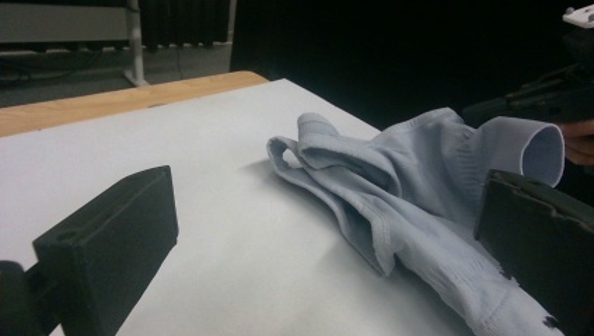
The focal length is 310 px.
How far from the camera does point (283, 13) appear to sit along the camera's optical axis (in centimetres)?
117.2

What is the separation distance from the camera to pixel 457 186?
299 mm

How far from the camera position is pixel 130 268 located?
68 mm

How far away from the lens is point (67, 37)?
1369 millimetres

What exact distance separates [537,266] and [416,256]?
18.8 centimetres

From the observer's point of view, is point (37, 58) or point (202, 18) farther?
point (202, 18)

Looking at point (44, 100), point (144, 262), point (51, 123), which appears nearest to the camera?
point (144, 262)

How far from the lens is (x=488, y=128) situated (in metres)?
0.26

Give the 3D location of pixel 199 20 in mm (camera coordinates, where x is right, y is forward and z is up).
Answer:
(-723, 2244, 1102)

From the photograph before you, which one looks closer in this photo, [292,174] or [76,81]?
[292,174]

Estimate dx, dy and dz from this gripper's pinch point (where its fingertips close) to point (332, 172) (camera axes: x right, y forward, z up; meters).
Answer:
(0.028, 0.212, 0.003)

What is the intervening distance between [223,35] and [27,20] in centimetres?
141.6

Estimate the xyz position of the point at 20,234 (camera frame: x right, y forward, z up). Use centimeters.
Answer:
(-20.7, 22.6, -4.9)

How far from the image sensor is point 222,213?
0.29 meters

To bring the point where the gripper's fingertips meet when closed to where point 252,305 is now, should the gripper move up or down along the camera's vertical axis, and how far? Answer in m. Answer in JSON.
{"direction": "down", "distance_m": 0.095}

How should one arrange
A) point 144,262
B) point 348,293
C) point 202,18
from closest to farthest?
point 144,262
point 348,293
point 202,18

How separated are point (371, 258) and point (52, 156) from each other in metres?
0.33

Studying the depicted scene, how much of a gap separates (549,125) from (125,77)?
6.498 ft

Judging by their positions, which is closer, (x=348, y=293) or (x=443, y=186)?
(x=348, y=293)

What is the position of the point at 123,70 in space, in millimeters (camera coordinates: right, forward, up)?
(-999, 1745, 567)

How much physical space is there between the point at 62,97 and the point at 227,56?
121.5 centimetres

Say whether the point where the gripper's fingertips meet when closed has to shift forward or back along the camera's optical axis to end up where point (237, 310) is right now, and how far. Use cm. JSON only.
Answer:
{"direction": "forward", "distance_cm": 10.7}

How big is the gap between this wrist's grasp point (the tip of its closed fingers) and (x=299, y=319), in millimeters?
154

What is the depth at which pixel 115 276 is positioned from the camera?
0.207ft

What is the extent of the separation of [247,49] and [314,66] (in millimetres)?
465

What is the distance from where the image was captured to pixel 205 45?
2422 millimetres

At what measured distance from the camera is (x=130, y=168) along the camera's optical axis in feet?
1.01
